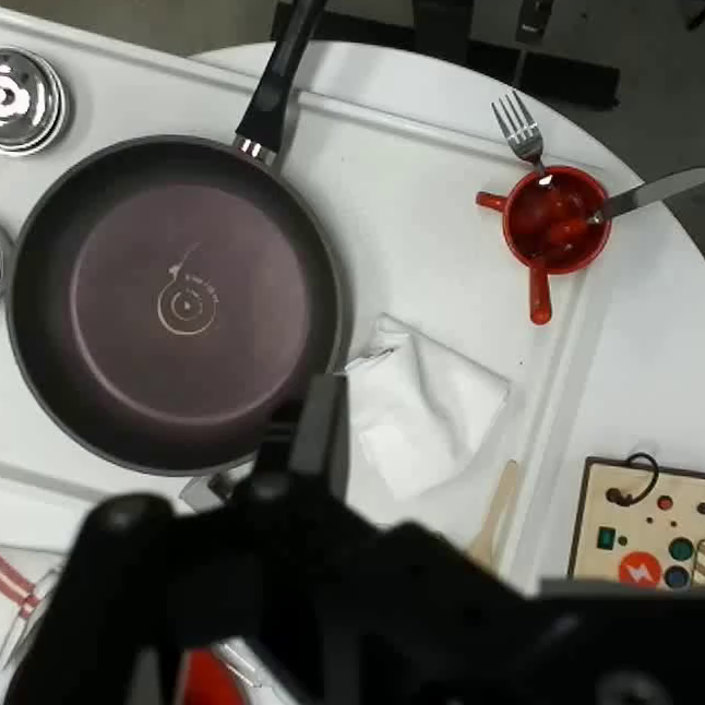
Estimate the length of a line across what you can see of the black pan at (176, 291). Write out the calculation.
Physical span: about 25.2 cm
Edges: (154, 137), (342, 339)
Span in the image = sqrt((342 - 154)^2 + (339 - 137)^2) = 276 px
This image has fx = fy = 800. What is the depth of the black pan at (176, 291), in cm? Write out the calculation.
Distance = focal length * physical span / span in the image = 800 * 25.2 / 276 = 73.0 cm
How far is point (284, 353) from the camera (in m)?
0.791
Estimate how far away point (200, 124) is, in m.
0.768
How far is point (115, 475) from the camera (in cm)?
81.2
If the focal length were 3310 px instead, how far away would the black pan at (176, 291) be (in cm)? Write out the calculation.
Distance = focal length * physical span / span in the image = 3310 * 25.2 / 276 = 302.2 cm
